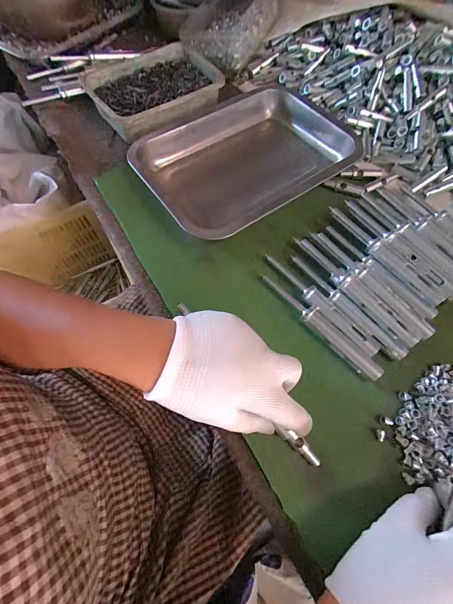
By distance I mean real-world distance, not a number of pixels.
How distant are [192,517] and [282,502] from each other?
0.146 meters

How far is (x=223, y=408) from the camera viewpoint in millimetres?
223

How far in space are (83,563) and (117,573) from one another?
121 millimetres

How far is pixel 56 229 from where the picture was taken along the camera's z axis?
0.813 metres

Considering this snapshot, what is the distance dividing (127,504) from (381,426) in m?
0.263

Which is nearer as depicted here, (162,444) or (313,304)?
(313,304)

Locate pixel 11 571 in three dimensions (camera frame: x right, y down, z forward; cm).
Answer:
(-10.7, 13.5, 15.3)

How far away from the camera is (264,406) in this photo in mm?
226

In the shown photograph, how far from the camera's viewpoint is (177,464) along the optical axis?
41.0 centimetres

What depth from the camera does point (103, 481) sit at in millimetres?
296

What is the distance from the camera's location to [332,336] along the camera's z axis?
11.85 inches

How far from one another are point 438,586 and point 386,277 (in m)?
0.234

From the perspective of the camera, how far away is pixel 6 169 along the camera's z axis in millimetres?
890

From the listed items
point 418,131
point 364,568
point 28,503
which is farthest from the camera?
point 418,131

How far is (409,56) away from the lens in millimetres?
412

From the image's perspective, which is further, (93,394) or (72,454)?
(93,394)

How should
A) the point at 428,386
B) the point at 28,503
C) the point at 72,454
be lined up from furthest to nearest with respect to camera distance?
1. the point at 428,386
2. the point at 72,454
3. the point at 28,503

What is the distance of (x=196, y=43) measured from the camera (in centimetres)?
49.6

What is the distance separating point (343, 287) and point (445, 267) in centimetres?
10.9

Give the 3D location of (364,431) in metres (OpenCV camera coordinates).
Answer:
(0.124, 0.116, 0.275)

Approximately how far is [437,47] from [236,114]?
0.278 metres

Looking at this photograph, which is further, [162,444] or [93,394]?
[162,444]

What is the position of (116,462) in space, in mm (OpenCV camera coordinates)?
(-119, 173, 333)
